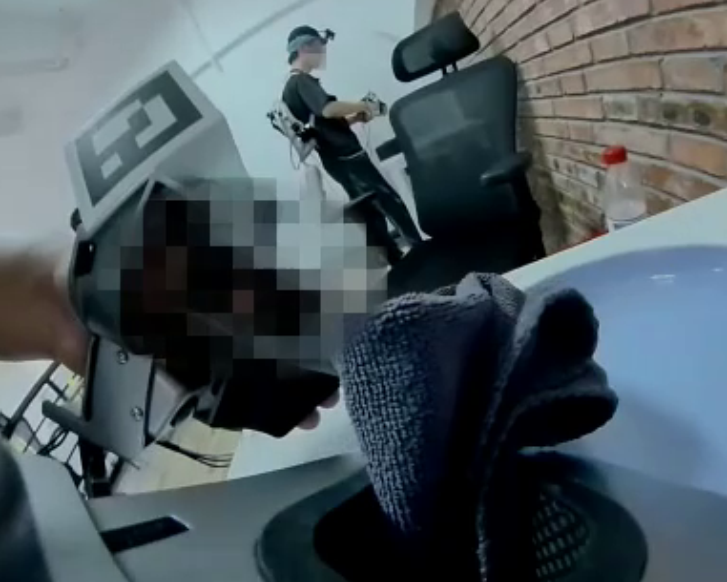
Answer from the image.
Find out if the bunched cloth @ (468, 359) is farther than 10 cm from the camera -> no
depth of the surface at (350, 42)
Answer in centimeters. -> 178.6 cm
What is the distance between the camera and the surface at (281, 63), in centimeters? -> 190.6 cm
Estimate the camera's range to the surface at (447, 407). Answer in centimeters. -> 5.7 cm
